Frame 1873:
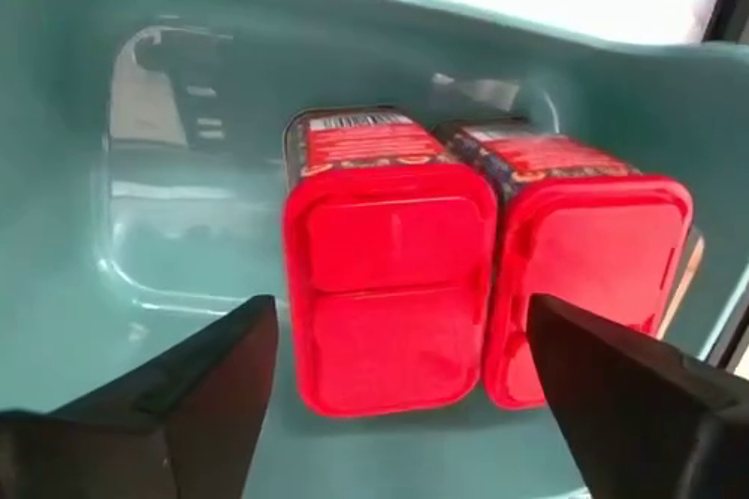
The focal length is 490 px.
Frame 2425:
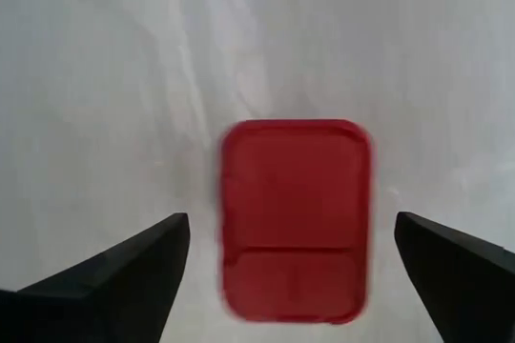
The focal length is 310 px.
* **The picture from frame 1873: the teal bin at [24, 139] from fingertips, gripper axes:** Left: 110mm, then up: 31mm, then forward: 47mm.
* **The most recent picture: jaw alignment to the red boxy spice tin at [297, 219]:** Right: 0mm, then up: 4mm.
